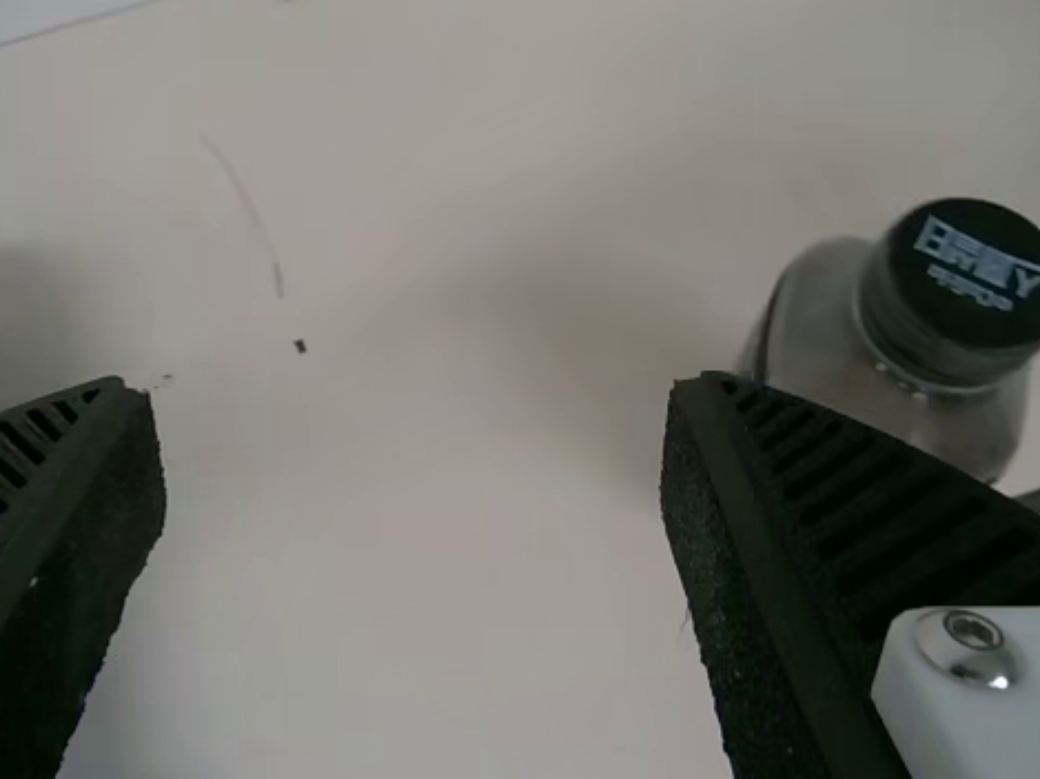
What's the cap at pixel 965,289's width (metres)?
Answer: approx. 0.04 metres
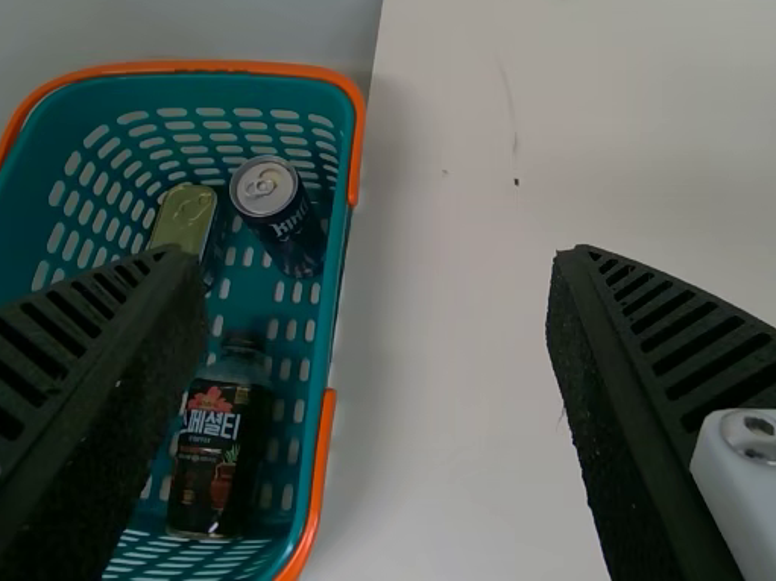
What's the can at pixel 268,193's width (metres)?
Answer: approx. 0.05 metres
